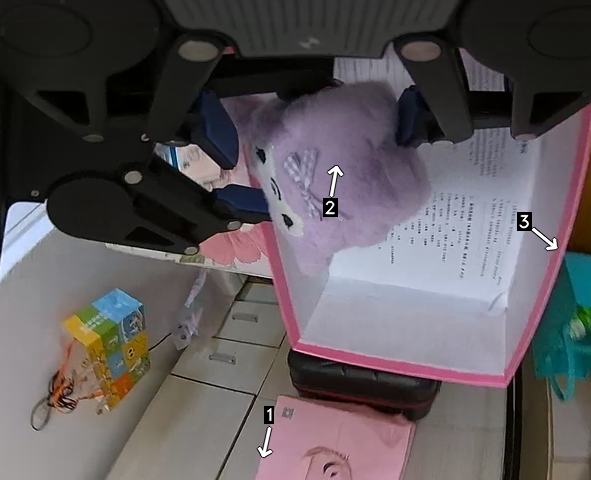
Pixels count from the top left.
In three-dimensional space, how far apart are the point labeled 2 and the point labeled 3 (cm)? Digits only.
16.8
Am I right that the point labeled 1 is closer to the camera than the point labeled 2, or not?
no
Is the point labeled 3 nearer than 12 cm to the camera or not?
no
